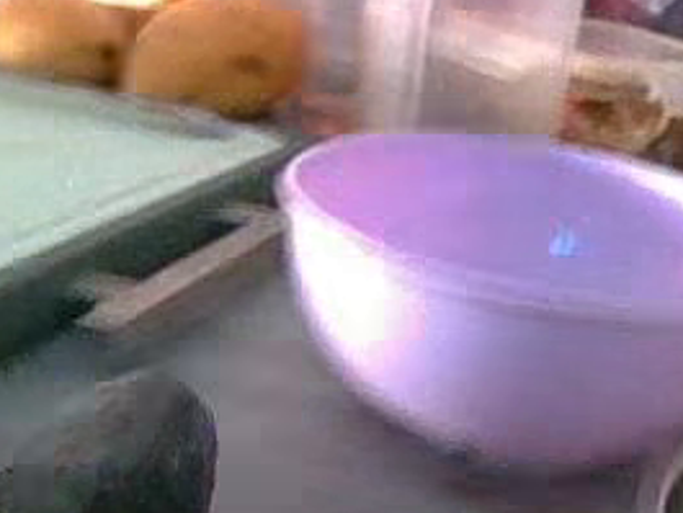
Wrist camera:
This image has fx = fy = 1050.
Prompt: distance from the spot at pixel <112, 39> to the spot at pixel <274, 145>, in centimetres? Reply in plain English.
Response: The spot at pixel <112, 39> and the spot at pixel <274, 145> sit about 12.0 centimeters from each other.

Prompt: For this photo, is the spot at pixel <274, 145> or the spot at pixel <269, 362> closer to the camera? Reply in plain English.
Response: Of the spot at pixel <274, 145> and the spot at pixel <269, 362>, nearest the camera position is the spot at pixel <269, 362>.

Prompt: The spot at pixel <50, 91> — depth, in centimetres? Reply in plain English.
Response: Along the camera's viewing axis, the spot at pixel <50, 91> is 49.3 centimeters out.

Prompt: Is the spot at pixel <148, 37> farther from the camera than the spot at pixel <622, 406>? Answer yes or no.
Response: Yes

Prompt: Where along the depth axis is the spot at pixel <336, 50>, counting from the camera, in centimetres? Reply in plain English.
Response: The distance between the lens and the spot at pixel <336, 50> is 55.9 centimeters.

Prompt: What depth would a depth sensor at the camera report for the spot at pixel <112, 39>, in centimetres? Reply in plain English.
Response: Along the camera's viewing axis, the spot at pixel <112, 39> is 53.4 centimeters out.

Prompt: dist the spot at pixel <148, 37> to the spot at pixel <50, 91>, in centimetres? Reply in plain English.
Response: A straight line from the spot at pixel <148, 37> to the spot at pixel <50, 91> would be 6.4 centimeters long.

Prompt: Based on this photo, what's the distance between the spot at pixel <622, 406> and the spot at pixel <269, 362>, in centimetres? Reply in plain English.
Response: The spot at pixel <269, 362> lies at a distance from the spot at pixel <622, 406> of about 11.7 centimeters.

